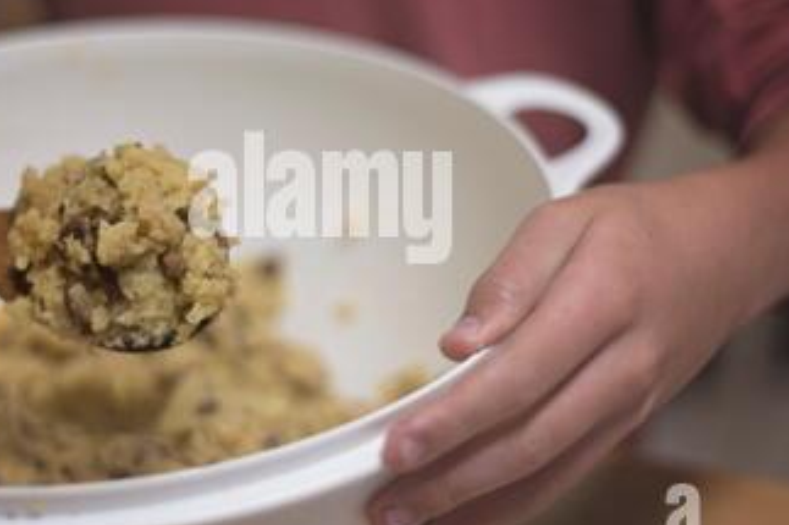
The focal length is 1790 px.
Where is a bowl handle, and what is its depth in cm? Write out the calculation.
Position in the image: (565, 103)
Endpoints: (479, 79), (609, 159)
Apparent size = √((609 - 479)² + (159 - 79)²) = 153 px
True size ≈ 5.1 cm
Depth = focal length × true size / apparent size = 1790 × 5.1 / 153 = 59.7 cm
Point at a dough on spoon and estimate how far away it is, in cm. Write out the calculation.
Position in the image: (118, 250)
Endpoints: (15, 213), (233, 289)
Apparent size = √((233 - 15)² + (289 - 213)²) = 231 px
True size ≈ 6.5 cm
Depth = focal length × true size / apparent size = 1790 × 6.5 / 231 = 50.4 cm
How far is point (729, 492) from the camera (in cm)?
58.0
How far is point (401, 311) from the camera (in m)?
0.626
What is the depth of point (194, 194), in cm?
50.7
